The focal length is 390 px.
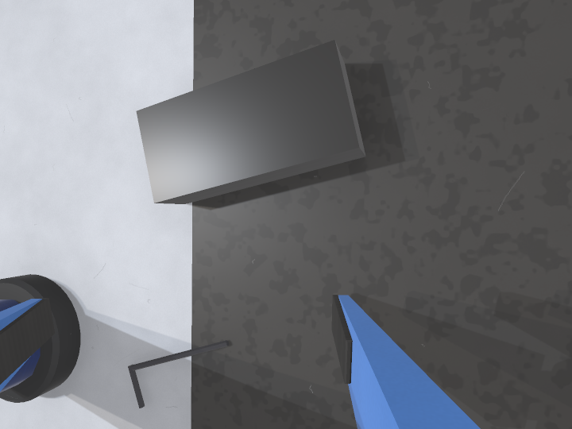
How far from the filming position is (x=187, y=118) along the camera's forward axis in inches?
8.59

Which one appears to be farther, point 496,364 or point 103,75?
point 103,75

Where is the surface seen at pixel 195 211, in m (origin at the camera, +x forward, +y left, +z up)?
(0.254, 0.060, 0.002)

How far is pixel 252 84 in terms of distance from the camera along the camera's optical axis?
20.7cm

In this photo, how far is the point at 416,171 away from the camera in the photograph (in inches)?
8.39

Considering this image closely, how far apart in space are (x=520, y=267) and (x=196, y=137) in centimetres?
18.6

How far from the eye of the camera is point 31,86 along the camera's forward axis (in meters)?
0.297

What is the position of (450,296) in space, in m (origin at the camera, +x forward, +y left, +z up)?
(0.208, -0.089, -0.044)

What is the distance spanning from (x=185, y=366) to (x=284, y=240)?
0.363 ft

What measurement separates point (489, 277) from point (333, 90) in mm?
127

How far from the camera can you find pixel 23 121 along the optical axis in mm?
299

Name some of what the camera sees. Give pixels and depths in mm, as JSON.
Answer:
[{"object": "hex key", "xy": [167, 359], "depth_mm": 257}, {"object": "block", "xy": [252, 128], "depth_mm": 207}]

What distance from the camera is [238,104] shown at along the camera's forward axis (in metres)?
0.209

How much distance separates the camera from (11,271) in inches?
11.95

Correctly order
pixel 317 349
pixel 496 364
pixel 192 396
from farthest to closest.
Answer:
pixel 192 396
pixel 317 349
pixel 496 364

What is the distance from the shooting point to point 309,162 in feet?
0.661

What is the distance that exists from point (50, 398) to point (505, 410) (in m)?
0.309

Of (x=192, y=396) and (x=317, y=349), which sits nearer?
(x=317, y=349)
